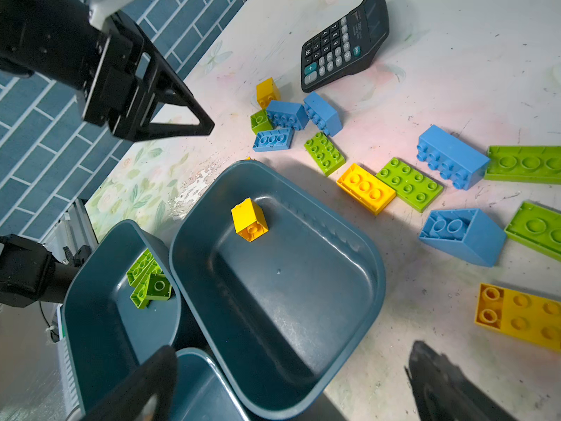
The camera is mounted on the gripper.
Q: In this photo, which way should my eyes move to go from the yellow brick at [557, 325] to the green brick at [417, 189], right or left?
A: Left
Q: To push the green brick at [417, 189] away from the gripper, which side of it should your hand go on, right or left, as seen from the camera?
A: Left
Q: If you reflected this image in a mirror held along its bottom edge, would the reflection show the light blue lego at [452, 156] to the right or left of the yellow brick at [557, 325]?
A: Left
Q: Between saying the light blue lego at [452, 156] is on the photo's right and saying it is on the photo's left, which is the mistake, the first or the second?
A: The second
